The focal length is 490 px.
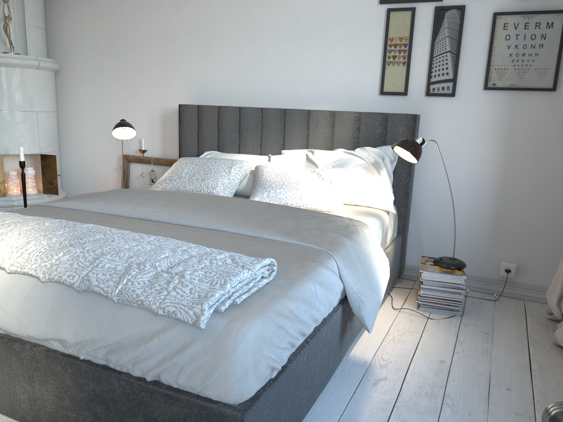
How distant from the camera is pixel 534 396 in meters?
1.89

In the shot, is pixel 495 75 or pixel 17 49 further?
pixel 17 49

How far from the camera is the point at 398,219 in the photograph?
298 centimetres

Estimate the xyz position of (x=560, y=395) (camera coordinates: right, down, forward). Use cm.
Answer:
(109, 69, 191)

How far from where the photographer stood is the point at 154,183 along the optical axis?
3906mm

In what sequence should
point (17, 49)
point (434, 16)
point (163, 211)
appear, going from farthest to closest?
point (17, 49) > point (434, 16) > point (163, 211)

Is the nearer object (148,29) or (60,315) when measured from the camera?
(60,315)

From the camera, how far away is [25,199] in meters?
3.50

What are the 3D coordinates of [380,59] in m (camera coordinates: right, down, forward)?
(0.61, -0.99, 3.01)

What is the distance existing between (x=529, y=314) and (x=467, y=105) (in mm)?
1236

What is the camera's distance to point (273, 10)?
3234 mm

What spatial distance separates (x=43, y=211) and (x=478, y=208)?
2384 mm

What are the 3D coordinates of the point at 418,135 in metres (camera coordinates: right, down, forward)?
(0.82, -0.51, 2.93)

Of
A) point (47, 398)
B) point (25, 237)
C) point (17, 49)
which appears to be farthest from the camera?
point (17, 49)

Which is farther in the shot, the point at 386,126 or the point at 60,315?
the point at 386,126

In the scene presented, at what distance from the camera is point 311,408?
175cm

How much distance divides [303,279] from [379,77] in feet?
6.25

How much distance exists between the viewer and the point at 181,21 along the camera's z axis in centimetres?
353

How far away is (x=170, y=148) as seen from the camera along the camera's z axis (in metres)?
3.78

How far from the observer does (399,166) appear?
115 inches

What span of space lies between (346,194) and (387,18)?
3.69 feet

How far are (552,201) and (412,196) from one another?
30.7 inches

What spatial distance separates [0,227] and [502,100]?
2.58 m
